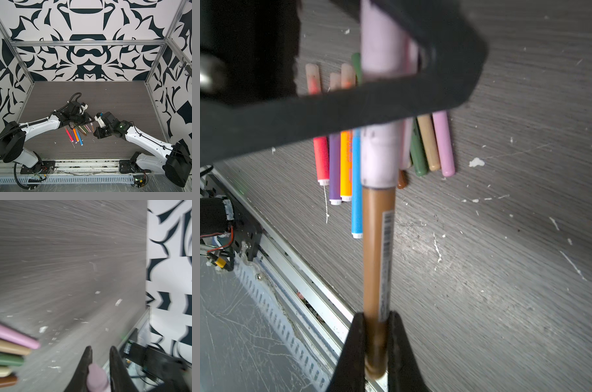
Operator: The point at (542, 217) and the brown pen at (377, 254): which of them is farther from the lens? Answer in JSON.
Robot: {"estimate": "point at (542, 217)"}
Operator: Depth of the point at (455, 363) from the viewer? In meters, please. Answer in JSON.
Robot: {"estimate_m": 0.194}
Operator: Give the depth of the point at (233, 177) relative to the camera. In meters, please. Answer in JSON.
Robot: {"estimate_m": 0.369}
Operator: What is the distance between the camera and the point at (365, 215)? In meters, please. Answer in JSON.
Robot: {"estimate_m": 0.076}
